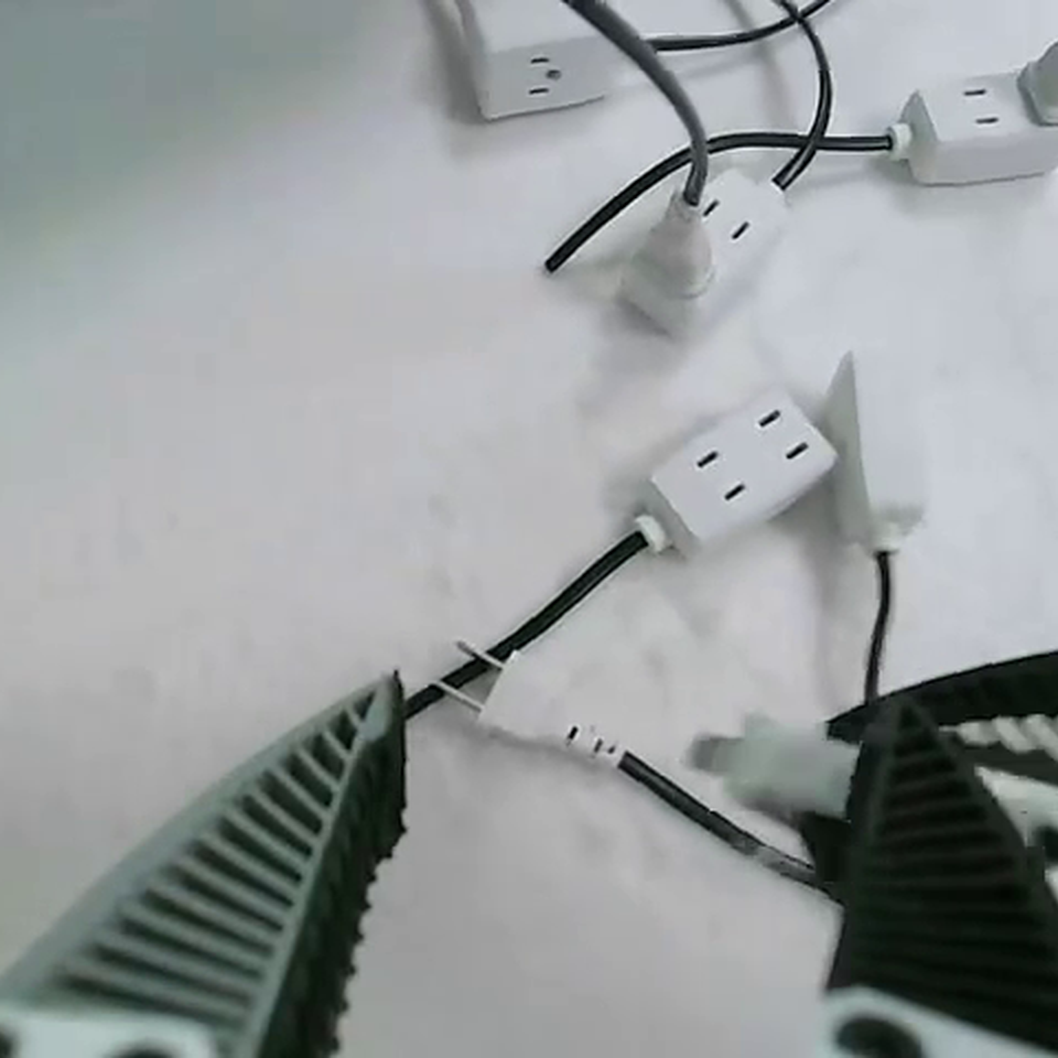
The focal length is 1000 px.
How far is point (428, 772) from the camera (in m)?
0.25
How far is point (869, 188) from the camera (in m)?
0.29
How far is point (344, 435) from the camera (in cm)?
27.6
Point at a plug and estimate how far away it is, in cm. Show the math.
Pixel: (763, 457)
Edge pixels: (662, 524), (809, 426)
Size in pixels = sqrt((809 - 662)^2 + (524 - 426)^2) = 177 px
Physical size ≈ 4.6 cm
Distance = focal length * physical size / size in pixels = 1000 * 4.6 / 177 = 26.0 cm
